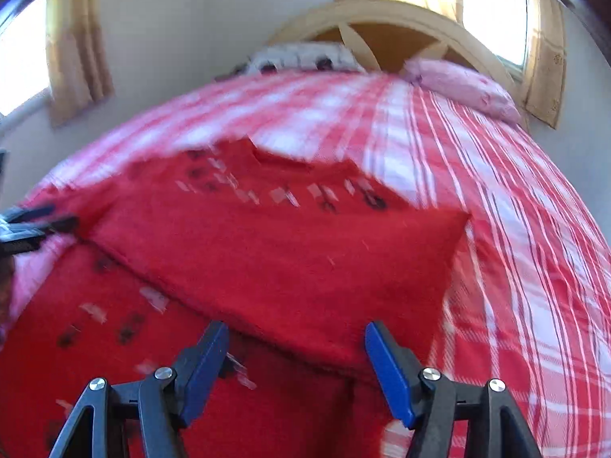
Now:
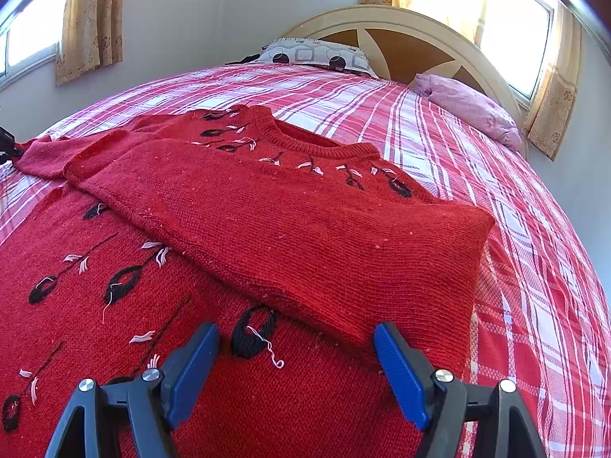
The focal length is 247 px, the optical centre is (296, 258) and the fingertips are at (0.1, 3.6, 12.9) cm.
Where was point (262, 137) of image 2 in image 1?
[242, 170]
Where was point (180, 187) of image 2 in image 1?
[170, 235]
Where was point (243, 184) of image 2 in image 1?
[220, 229]
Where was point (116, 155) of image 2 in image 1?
[114, 207]
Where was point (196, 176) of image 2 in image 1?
[183, 223]
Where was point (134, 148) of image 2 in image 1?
[130, 199]
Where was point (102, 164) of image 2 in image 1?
[103, 217]
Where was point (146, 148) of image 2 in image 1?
[139, 198]
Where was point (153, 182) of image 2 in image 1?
[147, 232]
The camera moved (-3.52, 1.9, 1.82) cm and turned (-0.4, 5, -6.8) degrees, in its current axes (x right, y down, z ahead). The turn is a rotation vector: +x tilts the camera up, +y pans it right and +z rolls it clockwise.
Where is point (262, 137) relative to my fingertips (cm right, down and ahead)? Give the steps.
In image 1: (242, 170)
Lens distortion: small
Without the rotation = (242, 170) rotated by (0.4, -5, 6.8) degrees = (230, 159)
Parallax in x = 230 - 262 = -32 px
Pixels from centre = 230 - 296 = -66 px
Depth = (focal length * move right - pixels from centre * move ahead) / parallax = (247 * (-3.52) - (-66) * 1.82) / (-32) = (-869.44 - (-120.12)) / (-32) = -749.32 / (-32) = 23.4 cm
Right of the camera ≈ -3.5 cm
Down from the camera ≈ -12.6 cm
Offset = (right, down, depth) - fingertips = (-3.5, -12.6, 23.4) - (0.1, 3.6, 12.9) = (-3.6, -16.2, 10.5) cm
Is that point where the fingertips would close? no
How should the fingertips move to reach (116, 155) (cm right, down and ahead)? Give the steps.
In image 1: (114, 207)
Lens distortion: too large to triangulate
Depth by eye ≈ 18.9 cm
Right of the camera ≈ -18.8 cm
Down from the camera ≈ -10.8 cm
Offset = (right, down, depth) - fingertips = (-18.8, -10.8, 18.9) - (0.1, 3.6, 12.9) = (-18.9, -14.4, 6.0) cm
Is that point where the fingertips would close? no
